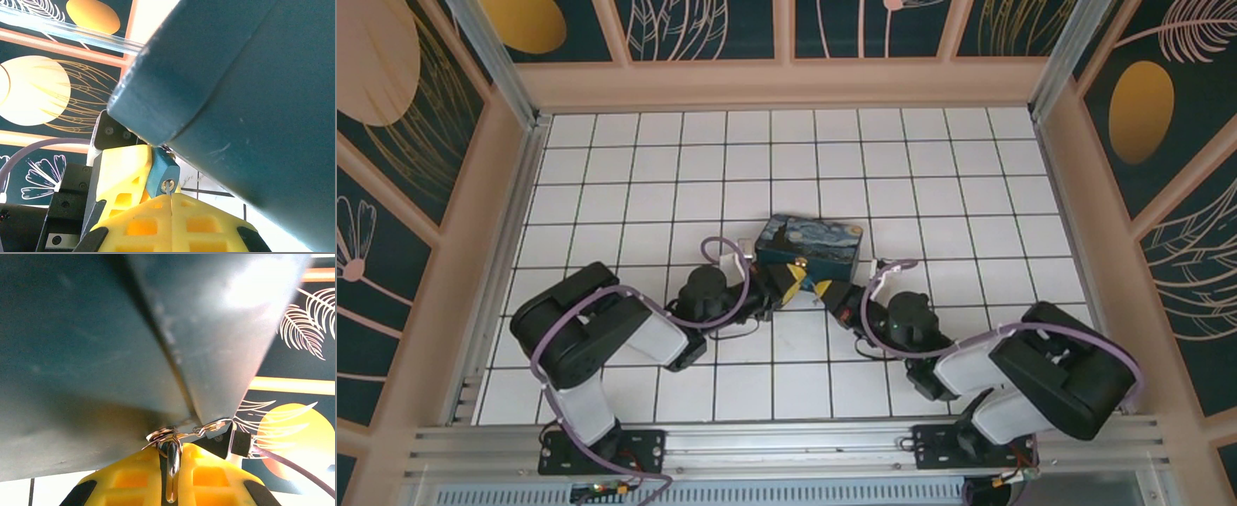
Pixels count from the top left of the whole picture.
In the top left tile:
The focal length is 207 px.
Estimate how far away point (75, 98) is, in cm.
73.8
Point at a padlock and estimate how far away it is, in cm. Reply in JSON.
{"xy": [161, 170], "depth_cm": 11.0}
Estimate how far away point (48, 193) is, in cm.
64.7
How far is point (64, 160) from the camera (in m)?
0.681
